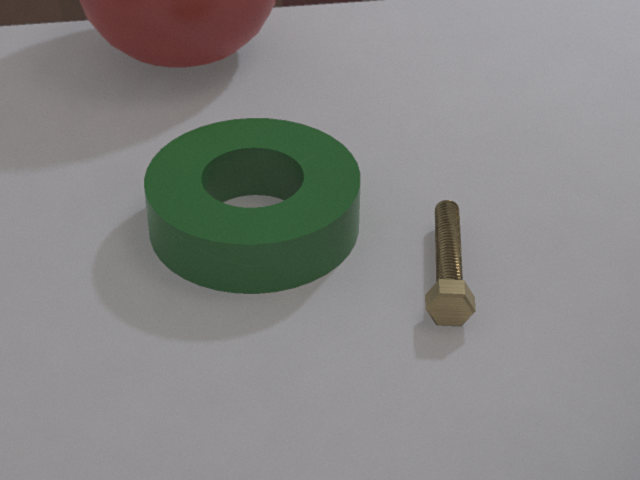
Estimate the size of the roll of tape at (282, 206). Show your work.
True span: about 6.4 cm
Opposite edges: (146, 206), (359, 206)
Apparent span = 359 - 146 = 213 px
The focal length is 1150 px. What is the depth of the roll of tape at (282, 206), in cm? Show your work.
Depth = focal length * true span / apparent span = 1150 * 6.4 / 213 = 34.6 cm
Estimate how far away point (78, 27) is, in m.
0.47
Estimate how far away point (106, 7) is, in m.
0.41
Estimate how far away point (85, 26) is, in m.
0.47
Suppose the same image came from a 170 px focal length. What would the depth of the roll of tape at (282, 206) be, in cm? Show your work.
Depth = focal length * true span / apparent span = 170 * 6.4 / 213 = 5.1 cm
